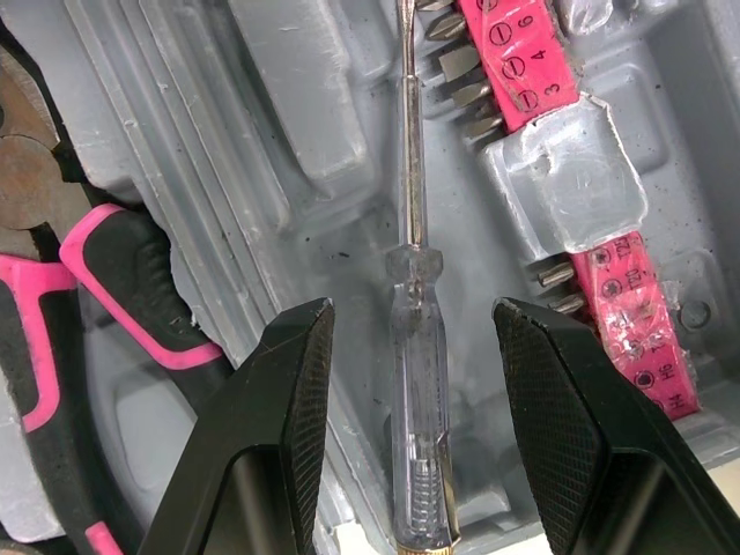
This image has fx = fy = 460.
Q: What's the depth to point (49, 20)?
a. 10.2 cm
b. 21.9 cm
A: a.
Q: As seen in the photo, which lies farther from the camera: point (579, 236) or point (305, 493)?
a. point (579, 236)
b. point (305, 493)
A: a.
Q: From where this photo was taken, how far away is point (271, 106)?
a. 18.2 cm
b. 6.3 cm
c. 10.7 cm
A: c.
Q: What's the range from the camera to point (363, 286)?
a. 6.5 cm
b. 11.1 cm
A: b.
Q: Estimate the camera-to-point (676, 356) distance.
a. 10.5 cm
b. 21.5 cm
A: a.
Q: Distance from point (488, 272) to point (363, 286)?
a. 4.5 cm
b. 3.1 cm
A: b.
